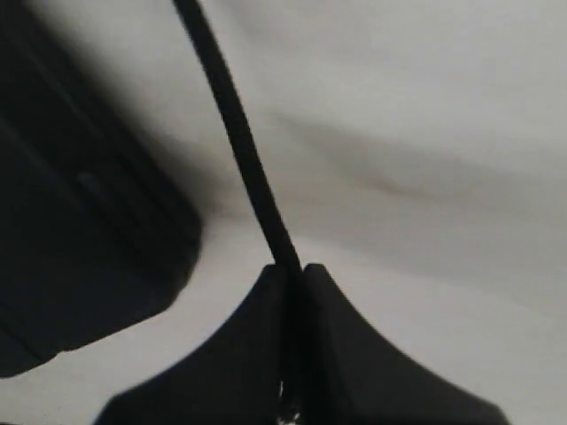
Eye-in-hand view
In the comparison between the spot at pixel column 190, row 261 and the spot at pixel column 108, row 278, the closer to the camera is the spot at pixel column 108, row 278.
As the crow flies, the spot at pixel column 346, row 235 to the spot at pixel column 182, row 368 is 0.160 m.
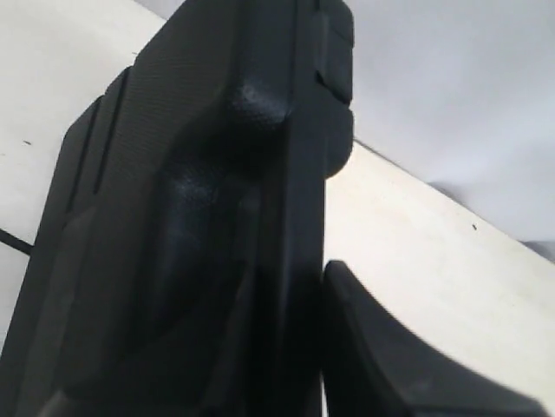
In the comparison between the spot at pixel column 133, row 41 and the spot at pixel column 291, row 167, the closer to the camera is the spot at pixel column 291, row 167.
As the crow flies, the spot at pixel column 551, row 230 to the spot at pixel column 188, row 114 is 0.474 m.
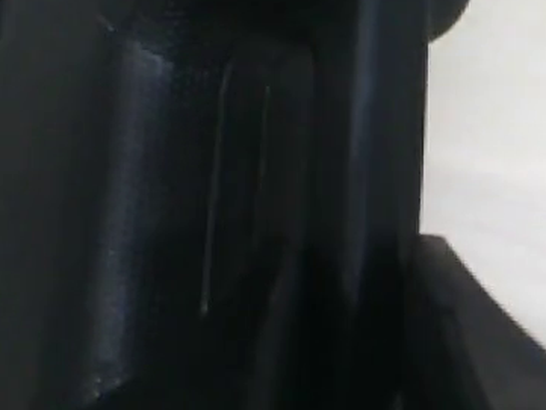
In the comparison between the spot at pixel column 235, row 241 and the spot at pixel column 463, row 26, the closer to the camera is the spot at pixel column 235, row 241.
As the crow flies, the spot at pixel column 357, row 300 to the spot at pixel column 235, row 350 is 0.025 m.
